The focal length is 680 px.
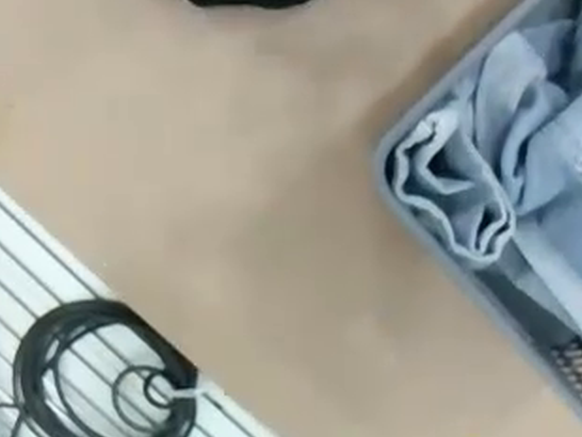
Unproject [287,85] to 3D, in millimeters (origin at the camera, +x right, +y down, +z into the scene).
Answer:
(-2, -86, 442)

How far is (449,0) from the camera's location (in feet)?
1.407

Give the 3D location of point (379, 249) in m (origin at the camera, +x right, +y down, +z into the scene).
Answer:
(0.059, 0.020, 0.458)

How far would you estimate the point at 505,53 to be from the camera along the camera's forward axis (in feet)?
1.167

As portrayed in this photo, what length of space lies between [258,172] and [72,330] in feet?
0.904

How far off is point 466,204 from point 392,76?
0.120 metres

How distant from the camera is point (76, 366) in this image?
626 mm

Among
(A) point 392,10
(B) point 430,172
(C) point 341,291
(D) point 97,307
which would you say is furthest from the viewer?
(D) point 97,307

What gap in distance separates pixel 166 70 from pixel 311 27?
0.098 meters

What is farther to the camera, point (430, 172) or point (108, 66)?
point (108, 66)

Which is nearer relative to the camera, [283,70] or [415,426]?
[283,70]

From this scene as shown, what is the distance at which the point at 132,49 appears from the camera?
439 millimetres

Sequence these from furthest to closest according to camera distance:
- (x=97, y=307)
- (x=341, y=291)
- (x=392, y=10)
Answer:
1. (x=97, y=307)
2. (x=341, y=291)
3. (x=392, y=10)

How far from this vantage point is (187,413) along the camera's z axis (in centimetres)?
61.7

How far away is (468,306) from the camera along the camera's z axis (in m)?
0.462

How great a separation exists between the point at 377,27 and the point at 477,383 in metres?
0.255

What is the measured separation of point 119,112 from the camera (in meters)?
0.447

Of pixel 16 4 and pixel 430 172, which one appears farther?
pixel 16 4

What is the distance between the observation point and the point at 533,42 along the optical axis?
41.6 centimetres

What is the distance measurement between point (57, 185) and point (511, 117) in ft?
0.972

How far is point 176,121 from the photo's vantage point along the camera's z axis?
44.7 cm

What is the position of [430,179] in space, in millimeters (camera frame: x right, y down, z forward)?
(69, -20, 339)

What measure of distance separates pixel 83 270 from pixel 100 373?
0.102 meters
